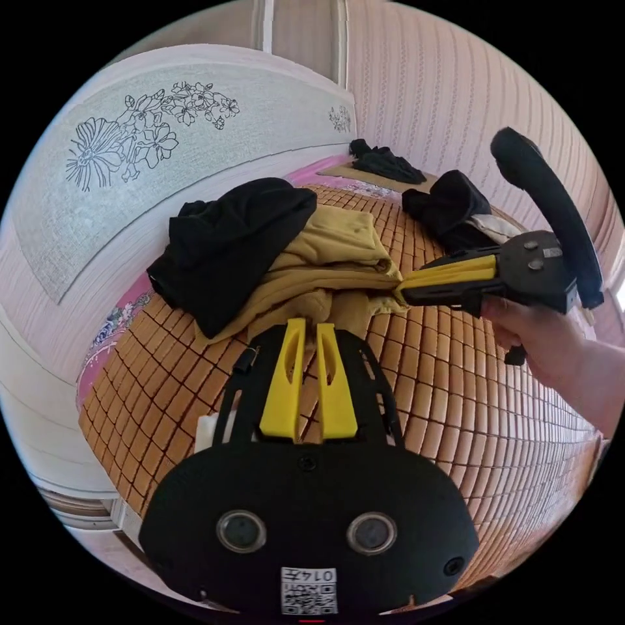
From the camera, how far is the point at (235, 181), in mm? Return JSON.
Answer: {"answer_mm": 407}
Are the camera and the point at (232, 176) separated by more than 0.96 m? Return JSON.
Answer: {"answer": false}
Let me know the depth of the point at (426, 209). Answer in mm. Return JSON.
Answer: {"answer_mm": 379}
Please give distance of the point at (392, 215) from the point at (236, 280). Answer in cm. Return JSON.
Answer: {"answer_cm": 46.1}
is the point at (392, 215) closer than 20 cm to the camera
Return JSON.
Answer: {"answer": false}
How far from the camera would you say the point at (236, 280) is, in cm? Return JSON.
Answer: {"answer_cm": 17.8}
